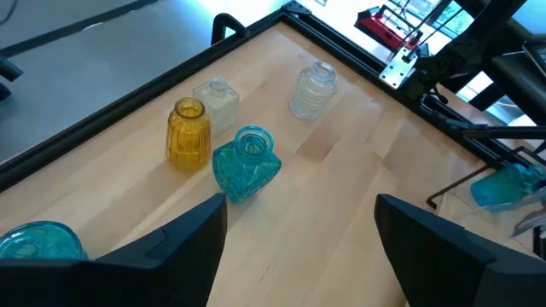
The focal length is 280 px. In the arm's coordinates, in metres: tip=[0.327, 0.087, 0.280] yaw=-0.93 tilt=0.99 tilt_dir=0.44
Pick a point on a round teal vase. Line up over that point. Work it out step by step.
Round teal vase: pixel (34, 243)
Spot straight below the gripper: (216, 301)
Error right in the image ~ -0.175 m
Error up in the image ~ 0.030 m
Image right, in the arm's axes = (cos(yaw), sin(yaw)) = (cos(-0.93), sin(-0.93)) = (0.598, -0.802)
Image up, in the arm's axes = (-sin(yaw), cos(yaw)) = (0.802, 0.598)
Move = error right * image right + error up * image up = -0.175 * (0.598, -0.802) + 0.030 * (0.802, 0.598) = (-0.081, 0.158) m
New position = tip + move = (0.327, 0.087) + (-0.081, 0.158) = (0.246, 0.245) m
Length of the move = sqrt((-0.081)**2 + 0.158**2) = 0.178 m
Lined up to begin with (within 0.02 m)? 0.178 >= 0.02, so no
